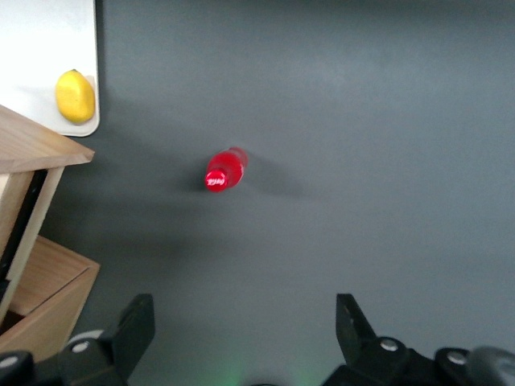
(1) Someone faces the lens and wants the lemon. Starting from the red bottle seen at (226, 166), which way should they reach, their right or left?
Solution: right
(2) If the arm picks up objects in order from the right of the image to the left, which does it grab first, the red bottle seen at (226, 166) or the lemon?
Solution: the red bottle
